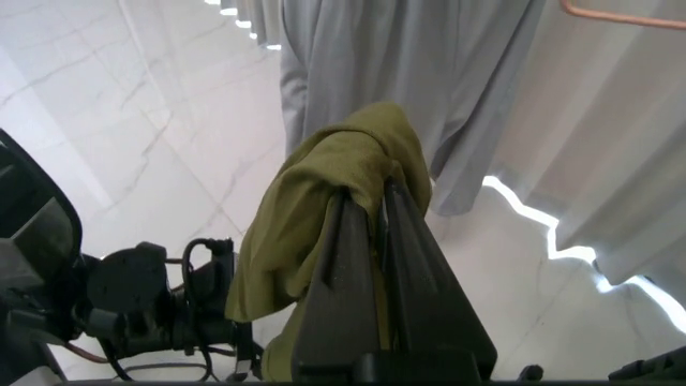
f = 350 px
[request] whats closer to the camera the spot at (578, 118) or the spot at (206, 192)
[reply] the spot at (578, 118)
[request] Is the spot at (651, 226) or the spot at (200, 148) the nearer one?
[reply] the spot at (651, 226)
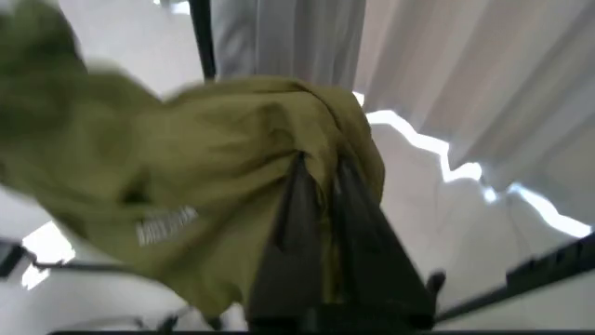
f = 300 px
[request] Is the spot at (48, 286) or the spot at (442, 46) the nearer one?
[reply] the spot at (48, 286)
